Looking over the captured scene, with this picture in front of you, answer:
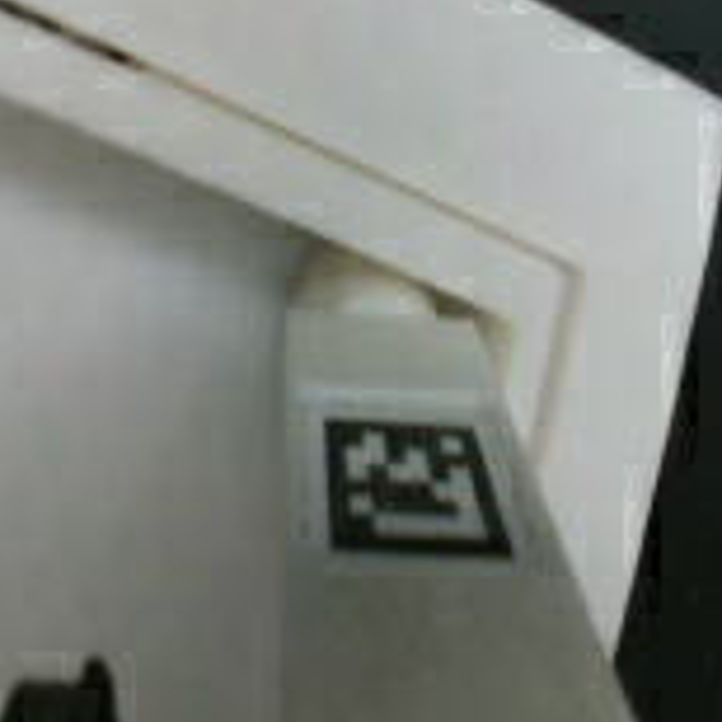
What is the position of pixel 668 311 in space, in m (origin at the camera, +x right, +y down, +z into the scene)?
(0.051, -0.005, 0.123)

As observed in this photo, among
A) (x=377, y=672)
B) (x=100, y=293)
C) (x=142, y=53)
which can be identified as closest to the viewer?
(x=377, y=672)

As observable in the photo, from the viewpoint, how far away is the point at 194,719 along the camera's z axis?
0.523ft

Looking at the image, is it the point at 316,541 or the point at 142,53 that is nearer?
the point at 316,541

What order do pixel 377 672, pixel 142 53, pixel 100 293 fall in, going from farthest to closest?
1. pixel 100 293
2. pixel 142 53
3. pixel 377 672

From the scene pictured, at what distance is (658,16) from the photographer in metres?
0.143

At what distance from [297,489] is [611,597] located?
0.072m

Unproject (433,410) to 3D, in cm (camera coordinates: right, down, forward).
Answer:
(1.0, 0.4, 9.9)

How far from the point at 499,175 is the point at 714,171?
0.118ft

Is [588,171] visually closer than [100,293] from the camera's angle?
Yes

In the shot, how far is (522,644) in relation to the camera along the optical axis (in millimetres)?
69

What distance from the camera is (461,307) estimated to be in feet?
0.410

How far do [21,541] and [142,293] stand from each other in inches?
1.51

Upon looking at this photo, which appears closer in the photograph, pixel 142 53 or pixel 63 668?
pixel 142 53

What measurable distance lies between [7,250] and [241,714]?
0.233ft

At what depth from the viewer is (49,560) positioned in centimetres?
15.0

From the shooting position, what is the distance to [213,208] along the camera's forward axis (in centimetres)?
14.1

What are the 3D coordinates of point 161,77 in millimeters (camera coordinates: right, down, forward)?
(-29, -24, 109)

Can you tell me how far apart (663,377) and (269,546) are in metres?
0.079

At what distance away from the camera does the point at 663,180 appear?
0.392 feet

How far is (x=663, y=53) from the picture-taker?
14.5cm

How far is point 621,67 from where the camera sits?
0.116 metres

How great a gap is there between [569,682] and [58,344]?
11.0cm
